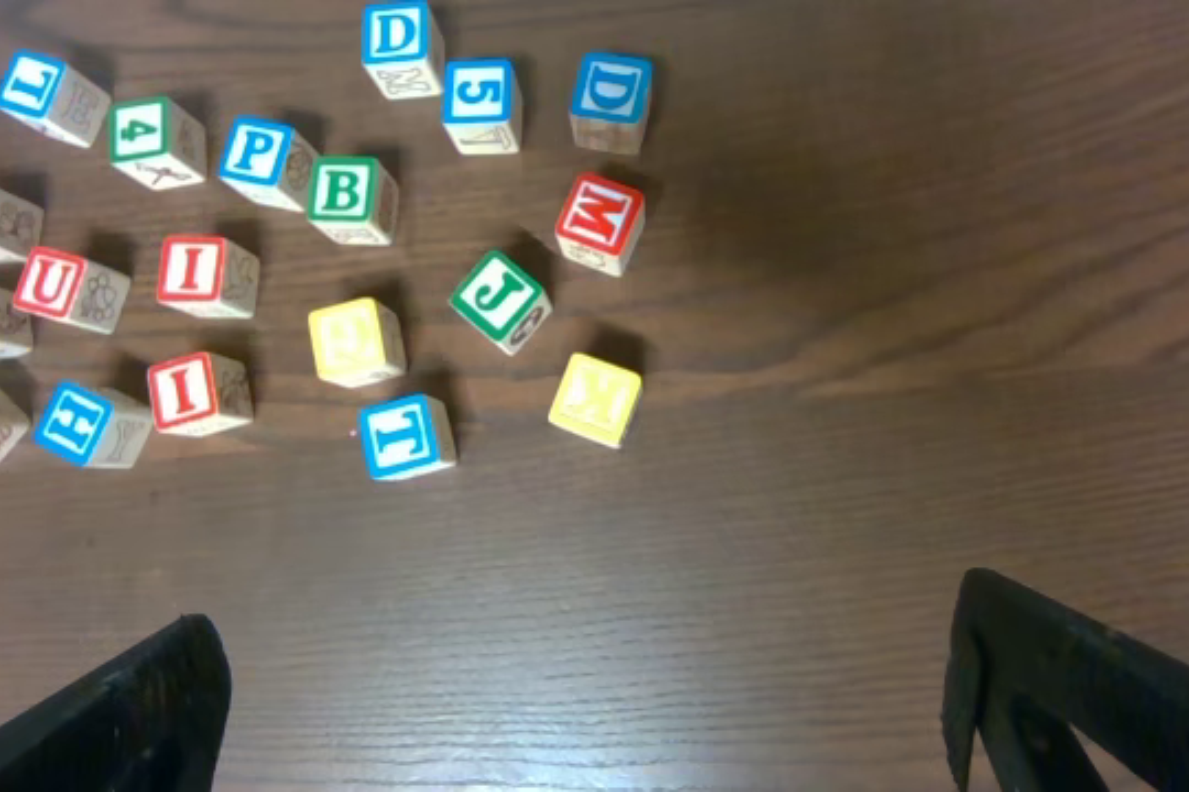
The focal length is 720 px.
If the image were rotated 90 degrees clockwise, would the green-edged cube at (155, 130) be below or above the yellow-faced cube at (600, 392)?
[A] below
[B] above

B

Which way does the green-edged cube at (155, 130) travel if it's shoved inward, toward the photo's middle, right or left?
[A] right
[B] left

A

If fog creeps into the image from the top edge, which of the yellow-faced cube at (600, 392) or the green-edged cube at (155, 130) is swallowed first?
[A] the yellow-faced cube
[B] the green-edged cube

B

